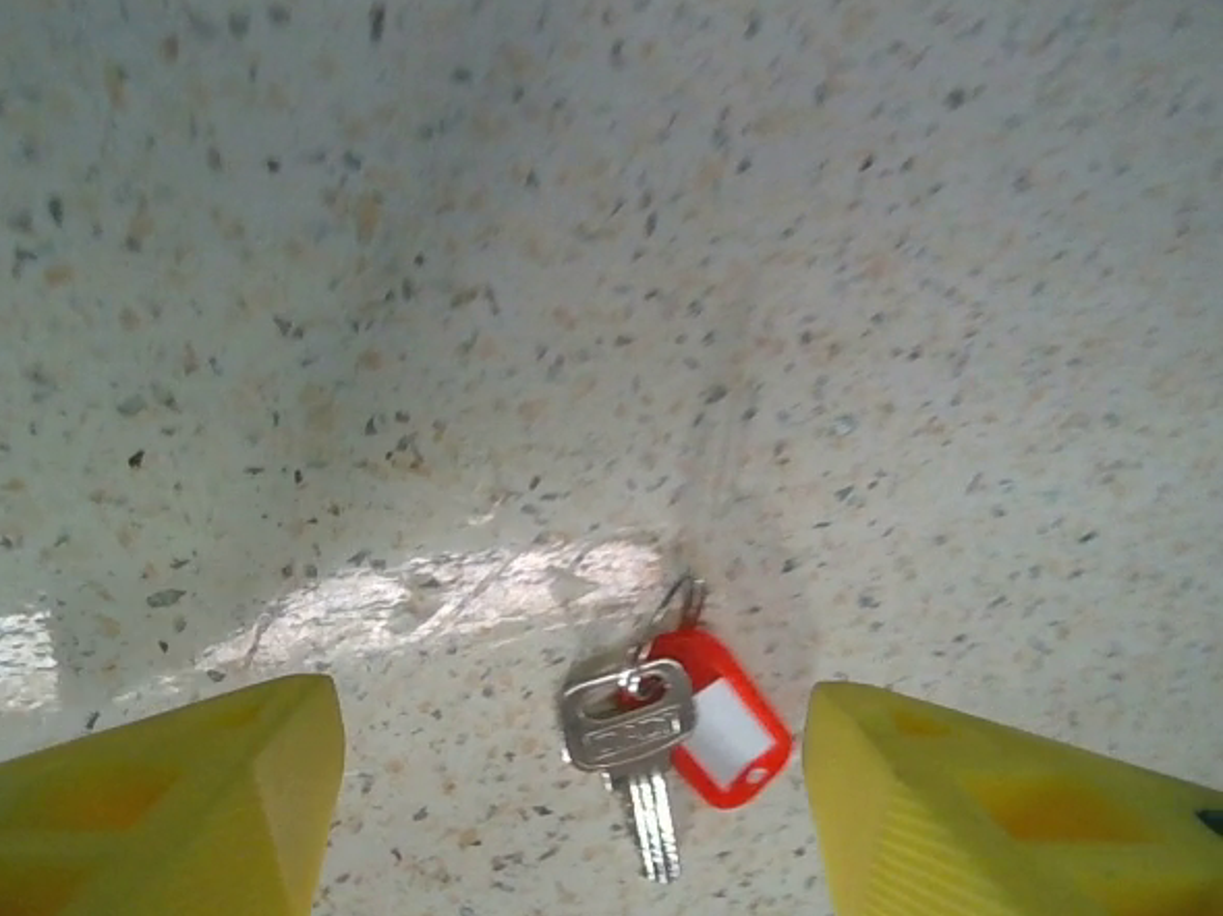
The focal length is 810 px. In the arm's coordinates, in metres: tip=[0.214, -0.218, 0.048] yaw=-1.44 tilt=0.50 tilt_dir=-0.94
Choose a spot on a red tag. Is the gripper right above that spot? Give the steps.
Red tag: pixel (736, 749)
Spot straight below the gripper: (466, 592)
Gap right in the picture ≈ 0.054 m
Gap up in the picture ≈ -0.042 m
Picture right, in the arm's axes = (cos(yaw), sin(yaw)) = (cos(-1.44), sin(-1.44)) = (0.130, -0.991)
Picture up, in the arm's axes = (-sin(yaw), cos(yaw)) = (0.991, 0.130)
Move = gap right · picture right + gap up · picture up = 0.054 · (0.130, -0.991) + (-0.042) · (0.991, 0.130) = (-0.035, -0.059) m
New position = tip + move = (0.214, -0.218) + (-0.035, -0.059) = (0.179, -0.277) m
Distance to move = √((-0.035)² + (-0.059)²) = 0.069 m
Lined up (within 0.02 m)? 0.069 ≥ 0.02, so no
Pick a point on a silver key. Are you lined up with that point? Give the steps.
Silver key: pixel (616, 742)
Spot straight below the gripper: (466, 592)
Gap right in the picture ≈ 0.026 m
Gap up in the picture ≈ -0.033 m
Picture right, in the arm's axes = (cos(yaw), sin(yaw)) = (cos(-1.44), sin(-1.44)) = (0.130, -0.991)
Picture up, in the arm's axes = (-sin(yaw), cos(yaw)) = (0.991, 0.130)
Move = gap right · picture right + gap up · picture up = 0.026 · (0.130, -0.991) + (-0.033) · (0.991, 0.130) = (-0.029, -0.030) m
New position = tip + move = (0.214, -0.218) + (-0.029, -0.030) = (0.185, -0.248) m
Distance to move = √((-0.029)² + (-0.030)²) = 0.042 m
Lined up (within 0.02 m)? 0.042 ≥ 0.02, so no
